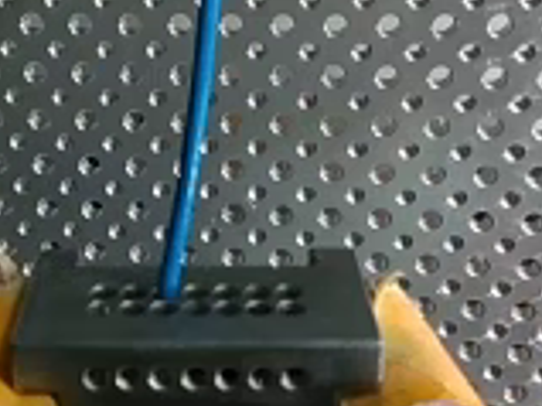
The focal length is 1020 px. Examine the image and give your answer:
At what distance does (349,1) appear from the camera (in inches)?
15.34

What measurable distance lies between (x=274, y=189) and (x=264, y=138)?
23 millimetres

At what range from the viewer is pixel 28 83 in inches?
16.10

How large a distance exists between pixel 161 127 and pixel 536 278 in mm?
165

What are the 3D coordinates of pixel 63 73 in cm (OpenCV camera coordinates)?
(-8.4, -5.2, 40.6)

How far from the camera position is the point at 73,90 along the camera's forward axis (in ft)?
1.343

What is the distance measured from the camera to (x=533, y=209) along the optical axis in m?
0.420

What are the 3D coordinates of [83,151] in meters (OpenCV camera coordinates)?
(-0.078, -0.021, 0.420)

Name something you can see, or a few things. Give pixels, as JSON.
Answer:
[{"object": "blue cable", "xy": [213, 32]}, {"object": "black connector", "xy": [196, 336]}]

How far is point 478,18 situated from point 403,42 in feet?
0.093

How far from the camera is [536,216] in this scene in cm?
42.5

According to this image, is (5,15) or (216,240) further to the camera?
(216,240)

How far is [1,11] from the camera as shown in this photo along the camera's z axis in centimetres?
39.8

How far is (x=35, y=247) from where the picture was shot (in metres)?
0.439

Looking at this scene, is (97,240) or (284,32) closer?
(284,32)

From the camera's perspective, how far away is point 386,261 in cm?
43.4

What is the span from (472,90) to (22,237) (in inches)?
7.75
